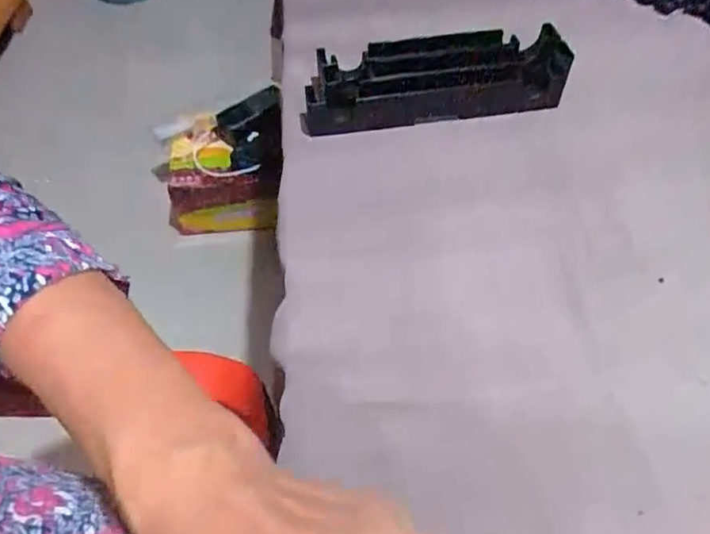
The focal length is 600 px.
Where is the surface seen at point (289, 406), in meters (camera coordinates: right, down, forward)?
(-0.035, 0.074, 0.317)

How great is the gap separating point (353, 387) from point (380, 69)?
0.265m

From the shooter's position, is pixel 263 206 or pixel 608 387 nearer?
pixel 608 387

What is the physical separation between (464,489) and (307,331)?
0.122 m

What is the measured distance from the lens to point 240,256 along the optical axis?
1.123 metres

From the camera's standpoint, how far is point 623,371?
313 millimetres

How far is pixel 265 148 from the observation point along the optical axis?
100.5 cm

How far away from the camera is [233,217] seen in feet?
3.542

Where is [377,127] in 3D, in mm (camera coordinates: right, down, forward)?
(17, -106, 457)

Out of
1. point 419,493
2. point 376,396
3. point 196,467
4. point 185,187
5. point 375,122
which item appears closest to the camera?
point 196,467

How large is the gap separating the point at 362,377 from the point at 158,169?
0.824 meters

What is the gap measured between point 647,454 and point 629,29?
1.425 feet

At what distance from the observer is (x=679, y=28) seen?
55.6 centimetres

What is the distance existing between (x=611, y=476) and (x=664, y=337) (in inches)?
3.49

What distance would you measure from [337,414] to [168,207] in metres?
0.848

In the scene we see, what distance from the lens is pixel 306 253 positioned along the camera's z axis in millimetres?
378

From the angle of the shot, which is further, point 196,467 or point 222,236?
point 222,236

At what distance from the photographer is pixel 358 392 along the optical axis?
32.1cm

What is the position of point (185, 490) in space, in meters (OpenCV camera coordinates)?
(-0.060, 0.079, 0.212)

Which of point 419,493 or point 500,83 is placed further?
point 500,83

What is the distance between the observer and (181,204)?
1069mm

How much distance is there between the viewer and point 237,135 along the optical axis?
1.074m

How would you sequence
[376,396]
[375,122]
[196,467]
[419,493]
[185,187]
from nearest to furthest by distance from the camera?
[196,467] < [419,493] < [376,396] < [375,122] < [185,187]
